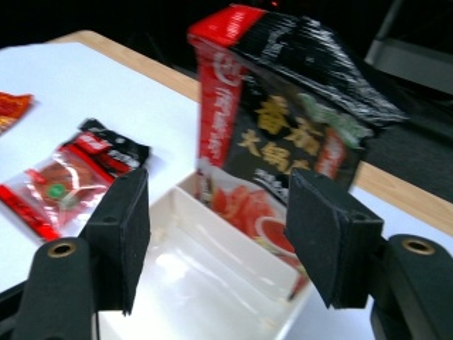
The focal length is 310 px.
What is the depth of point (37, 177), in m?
0.331
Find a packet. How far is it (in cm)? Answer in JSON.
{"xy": [54, 194], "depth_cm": 31.8}
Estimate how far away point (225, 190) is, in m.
0.252
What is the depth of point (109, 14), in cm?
145.2
